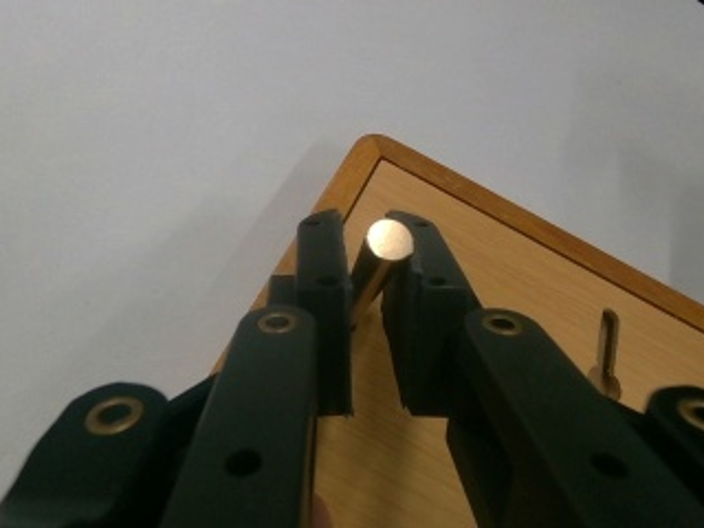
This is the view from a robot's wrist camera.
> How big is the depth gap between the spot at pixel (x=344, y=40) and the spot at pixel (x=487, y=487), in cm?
12.0
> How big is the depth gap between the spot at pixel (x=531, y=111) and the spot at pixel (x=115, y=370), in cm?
10.1
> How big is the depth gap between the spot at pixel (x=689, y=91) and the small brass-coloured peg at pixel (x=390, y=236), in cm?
18.3
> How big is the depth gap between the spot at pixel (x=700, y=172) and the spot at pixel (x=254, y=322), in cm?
16.8
